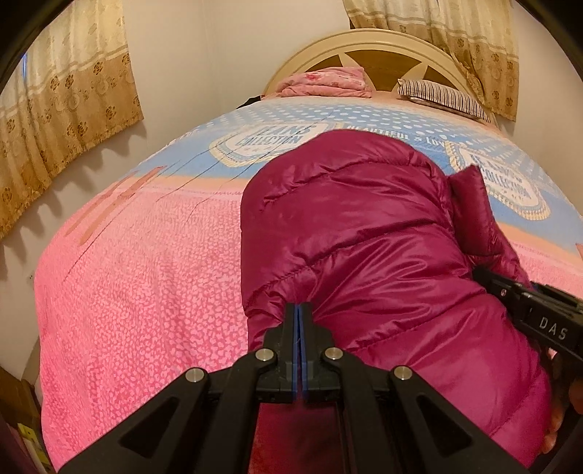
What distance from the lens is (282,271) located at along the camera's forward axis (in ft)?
0.430

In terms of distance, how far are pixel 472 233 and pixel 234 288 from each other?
21.0 centimetres

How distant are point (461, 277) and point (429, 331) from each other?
0.049 metres

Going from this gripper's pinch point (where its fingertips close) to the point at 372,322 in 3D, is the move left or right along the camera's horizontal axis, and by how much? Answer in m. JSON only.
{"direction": "right", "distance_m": 0.041}

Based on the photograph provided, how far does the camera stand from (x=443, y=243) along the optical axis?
0.126 metres

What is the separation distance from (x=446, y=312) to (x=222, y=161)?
1.479ft

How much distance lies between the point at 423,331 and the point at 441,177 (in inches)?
5.38

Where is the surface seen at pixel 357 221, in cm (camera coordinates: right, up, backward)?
(3.9, 1.8, -13.1)

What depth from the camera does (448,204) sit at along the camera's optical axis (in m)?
0.153

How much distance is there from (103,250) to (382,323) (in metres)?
0.375

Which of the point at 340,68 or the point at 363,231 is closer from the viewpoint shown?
the point at 363,231

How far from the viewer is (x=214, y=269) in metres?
0.216

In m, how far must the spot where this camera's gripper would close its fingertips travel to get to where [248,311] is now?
0.030

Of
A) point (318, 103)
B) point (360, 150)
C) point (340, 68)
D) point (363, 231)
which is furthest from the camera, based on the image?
point (340, 68)

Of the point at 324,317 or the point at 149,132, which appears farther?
the point at 149,132

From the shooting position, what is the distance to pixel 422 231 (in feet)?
0.420

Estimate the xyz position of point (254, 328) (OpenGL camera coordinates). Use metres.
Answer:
(-0.024, -0.047, -0.129)

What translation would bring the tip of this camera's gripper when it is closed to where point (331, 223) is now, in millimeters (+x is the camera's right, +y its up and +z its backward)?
(23, 52, -4)

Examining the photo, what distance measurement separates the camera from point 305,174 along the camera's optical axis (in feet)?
0.524

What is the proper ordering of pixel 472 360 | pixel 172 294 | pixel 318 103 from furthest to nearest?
1. pixel 318 103
2. pixel 172 294
3. pixel 472 360

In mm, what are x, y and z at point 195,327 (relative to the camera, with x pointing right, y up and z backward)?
(-83, -64, -170)

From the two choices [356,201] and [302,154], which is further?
[302,154]

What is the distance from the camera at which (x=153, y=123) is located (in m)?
1.199

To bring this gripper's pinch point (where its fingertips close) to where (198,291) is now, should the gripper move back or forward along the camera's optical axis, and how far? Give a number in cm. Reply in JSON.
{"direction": "forward", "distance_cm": 6.5}

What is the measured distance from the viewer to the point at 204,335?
0.540ft

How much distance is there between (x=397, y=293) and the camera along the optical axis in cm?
11.2

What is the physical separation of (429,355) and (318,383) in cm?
6.6
